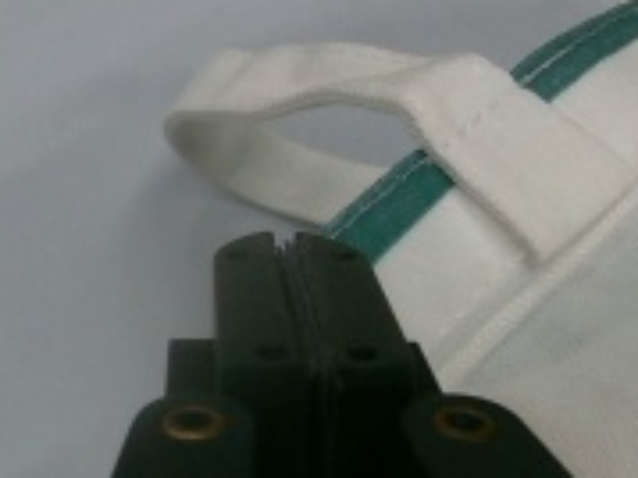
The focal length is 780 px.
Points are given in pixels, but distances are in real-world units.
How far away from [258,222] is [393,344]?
5.75 inches

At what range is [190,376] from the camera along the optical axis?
0.277ft

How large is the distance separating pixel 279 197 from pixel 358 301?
138mm

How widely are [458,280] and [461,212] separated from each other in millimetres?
11

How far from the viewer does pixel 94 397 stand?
0.193 metres

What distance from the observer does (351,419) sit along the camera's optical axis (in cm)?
7.8

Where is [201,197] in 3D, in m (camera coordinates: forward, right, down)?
(0.223, -0.035, -0.012)

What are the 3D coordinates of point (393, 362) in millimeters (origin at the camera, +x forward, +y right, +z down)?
(79, 7, 12)

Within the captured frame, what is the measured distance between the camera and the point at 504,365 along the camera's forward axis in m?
0.114

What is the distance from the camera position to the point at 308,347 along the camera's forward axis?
0.087 m

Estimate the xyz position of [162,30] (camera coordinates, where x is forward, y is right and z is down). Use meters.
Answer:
(0.241, -0.050, -0.066)

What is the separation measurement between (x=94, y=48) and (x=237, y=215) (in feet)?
0.226

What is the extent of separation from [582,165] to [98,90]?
151mm

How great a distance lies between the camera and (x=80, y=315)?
200 mm

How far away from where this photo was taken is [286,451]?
0.080 meters

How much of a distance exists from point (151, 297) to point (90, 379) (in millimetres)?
28

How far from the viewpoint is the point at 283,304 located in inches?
3.57

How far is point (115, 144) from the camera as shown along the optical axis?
22.1cm
